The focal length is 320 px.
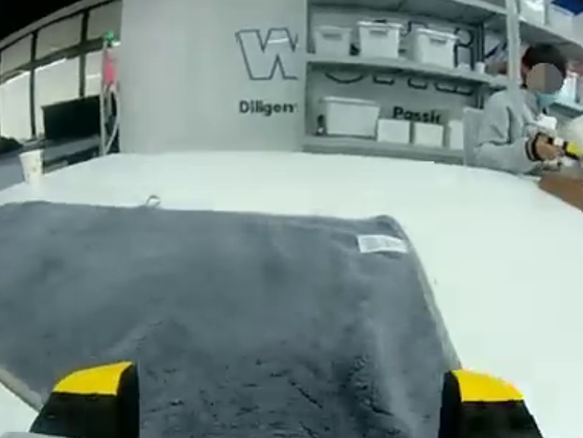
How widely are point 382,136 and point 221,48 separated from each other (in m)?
1.550

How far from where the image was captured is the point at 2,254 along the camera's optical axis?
27.1cm

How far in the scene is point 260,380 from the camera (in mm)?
161

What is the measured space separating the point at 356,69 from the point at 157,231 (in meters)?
2.543

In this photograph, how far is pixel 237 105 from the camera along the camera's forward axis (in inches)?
104.14

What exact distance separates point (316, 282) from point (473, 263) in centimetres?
18.3

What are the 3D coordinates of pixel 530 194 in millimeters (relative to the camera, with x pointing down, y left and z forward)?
(-65, -612, 666)

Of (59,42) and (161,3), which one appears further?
(59,42)

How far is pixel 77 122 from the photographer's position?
2871 mm

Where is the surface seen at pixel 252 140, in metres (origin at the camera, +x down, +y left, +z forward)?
(-0.676, 0.334, 2.733)

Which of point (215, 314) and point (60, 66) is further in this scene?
point (60, 66)

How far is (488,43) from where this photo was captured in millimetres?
2217

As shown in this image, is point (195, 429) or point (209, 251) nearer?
point (195, 429)

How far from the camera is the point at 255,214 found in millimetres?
424

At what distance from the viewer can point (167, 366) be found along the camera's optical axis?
0.536ft

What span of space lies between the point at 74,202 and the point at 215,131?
2343 mm

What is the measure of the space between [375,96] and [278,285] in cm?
260.6

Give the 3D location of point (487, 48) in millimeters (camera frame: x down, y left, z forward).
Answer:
(-1531, -1769, 2233)

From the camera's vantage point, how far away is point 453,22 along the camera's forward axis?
2.206 meters

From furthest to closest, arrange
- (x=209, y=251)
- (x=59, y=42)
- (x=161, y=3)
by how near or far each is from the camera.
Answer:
1. (x=59, y=42)
2. (x=161, y=3)
3. (x=209, y=251)

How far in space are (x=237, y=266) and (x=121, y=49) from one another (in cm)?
299.1

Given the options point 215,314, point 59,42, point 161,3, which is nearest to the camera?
point 215,314

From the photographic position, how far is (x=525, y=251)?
0.341 metres
